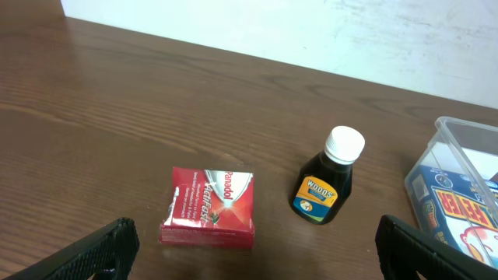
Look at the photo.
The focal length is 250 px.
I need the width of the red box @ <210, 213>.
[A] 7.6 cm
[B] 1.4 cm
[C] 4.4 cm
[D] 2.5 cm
[A]
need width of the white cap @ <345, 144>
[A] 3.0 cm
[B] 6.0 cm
[A]
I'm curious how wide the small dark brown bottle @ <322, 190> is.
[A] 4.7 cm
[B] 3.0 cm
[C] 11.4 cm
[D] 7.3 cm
[A]
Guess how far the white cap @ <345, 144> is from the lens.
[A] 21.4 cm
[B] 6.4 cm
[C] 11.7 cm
[A]
